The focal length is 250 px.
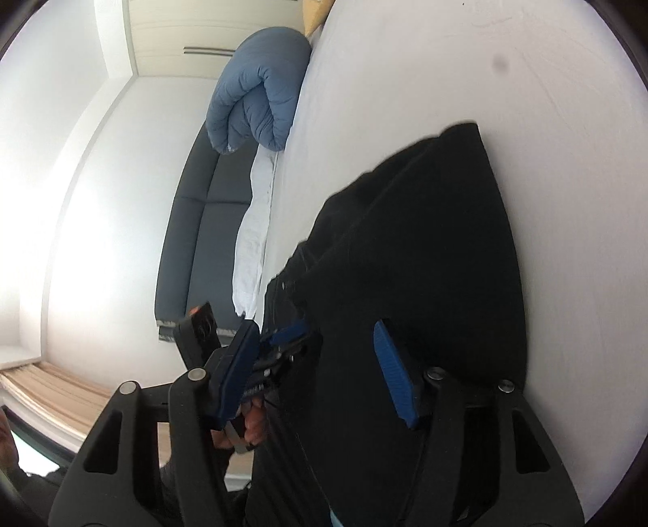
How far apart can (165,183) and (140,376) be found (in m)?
1.64

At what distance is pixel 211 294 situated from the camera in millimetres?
1681

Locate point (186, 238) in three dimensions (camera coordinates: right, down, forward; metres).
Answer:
(-1.040, -0.222, 1.665)

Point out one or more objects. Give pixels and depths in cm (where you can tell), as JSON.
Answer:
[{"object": "dark sofa", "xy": [202, 226], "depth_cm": 171.5}, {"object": "black cloth", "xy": [425, 259]}]

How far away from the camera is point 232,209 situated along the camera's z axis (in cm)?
179.6

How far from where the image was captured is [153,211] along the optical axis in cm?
170.9

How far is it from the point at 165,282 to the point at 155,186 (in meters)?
0.87

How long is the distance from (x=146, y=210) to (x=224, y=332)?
1.22 meters

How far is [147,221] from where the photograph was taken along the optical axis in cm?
168.8

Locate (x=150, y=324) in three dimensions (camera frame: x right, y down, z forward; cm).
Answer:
(-139.1, 44.2, 161.0)

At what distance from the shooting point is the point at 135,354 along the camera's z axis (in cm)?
153.1

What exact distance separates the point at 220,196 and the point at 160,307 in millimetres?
959

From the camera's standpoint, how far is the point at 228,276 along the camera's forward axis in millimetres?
1719

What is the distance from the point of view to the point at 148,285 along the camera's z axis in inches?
64.79

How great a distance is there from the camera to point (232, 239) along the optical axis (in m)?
1.76
